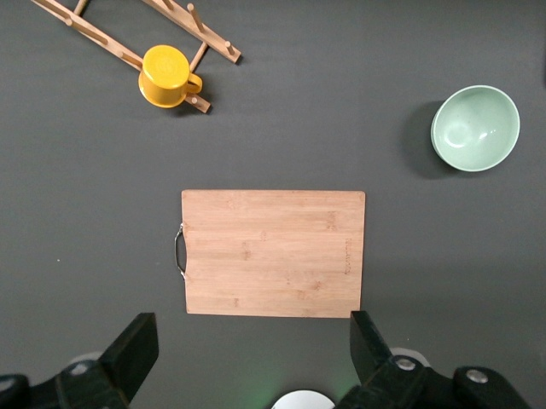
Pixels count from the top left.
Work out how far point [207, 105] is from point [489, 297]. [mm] 627 mm
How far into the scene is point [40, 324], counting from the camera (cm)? 66.7 cm
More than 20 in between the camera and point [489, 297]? Yes
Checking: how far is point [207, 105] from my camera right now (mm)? 575 mm
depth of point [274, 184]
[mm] 604 mm
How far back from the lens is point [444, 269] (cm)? 61.2 cm
